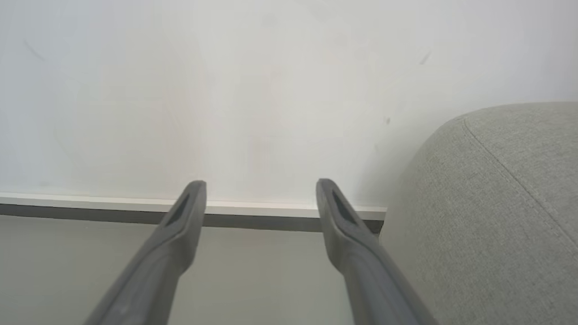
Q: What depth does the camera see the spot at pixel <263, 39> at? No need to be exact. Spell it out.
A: Fourteen inches.
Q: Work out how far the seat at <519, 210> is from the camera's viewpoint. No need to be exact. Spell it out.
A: Eight inches.
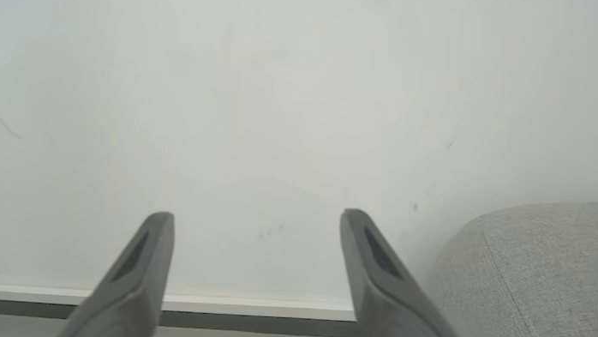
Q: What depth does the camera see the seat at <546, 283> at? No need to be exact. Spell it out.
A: Thirteen inches.
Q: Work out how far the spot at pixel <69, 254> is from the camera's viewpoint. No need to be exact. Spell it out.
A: Twenty-five inches.
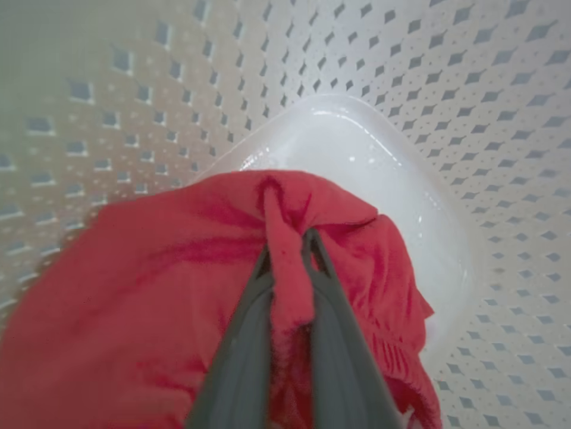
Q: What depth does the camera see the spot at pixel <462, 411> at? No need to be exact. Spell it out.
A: Six inches.
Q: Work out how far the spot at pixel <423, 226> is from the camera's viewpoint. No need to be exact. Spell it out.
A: Seven inches.
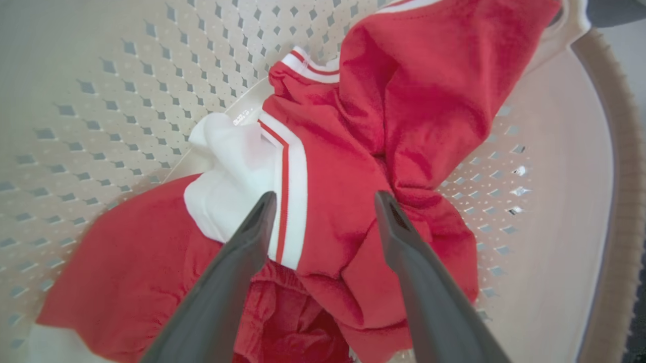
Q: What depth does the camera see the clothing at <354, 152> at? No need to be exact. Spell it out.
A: Five inches.
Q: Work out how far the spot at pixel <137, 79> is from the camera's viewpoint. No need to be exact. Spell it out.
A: Four inches.
